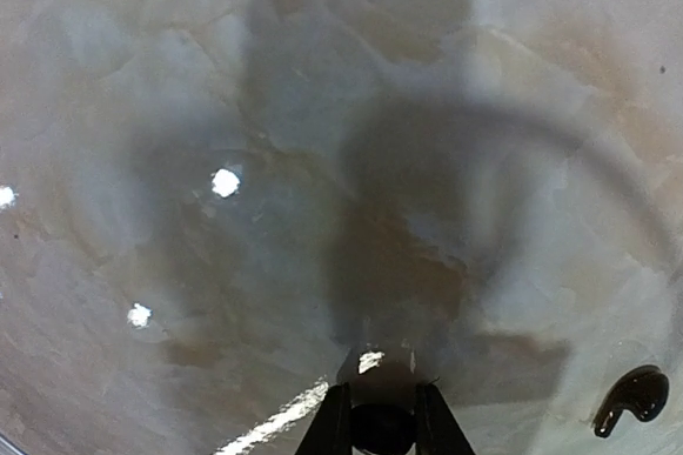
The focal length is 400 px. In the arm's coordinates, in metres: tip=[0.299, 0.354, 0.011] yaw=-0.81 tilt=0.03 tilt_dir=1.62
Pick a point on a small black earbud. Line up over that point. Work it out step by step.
Small black earbud: pixel (382, 430)
Spot straight below the gripper: (382, 402)
Error right in the picture ≈ -0.001 m
Error up in the picture ≈ -0.001 m
Picture right, in the arm's axes = (cos(yaw), sin(yaw)) = (cos(-0.81), sin(-0.81)) = (0.689, -0.724)
Picture up, in the arm's axes = (-sin(yaw), cos(yaw)) = (0.724, 0.689)
Move = error right × picture right + error up × picture up = -0.001 × (0.689, -0.724) + (-0.001) × (0.724, 0.689) = (-0.001, 0.000) m
Target = tip + move = (0.299, 0.354) + (-0.001, 0.000) = (0.298, 0.354) m
Length of the move = √((-0.001)² + 0.000²) = 0.001 m
Lined up to begin with (within 0.02 m)? 0.001 < 0.02, so yes
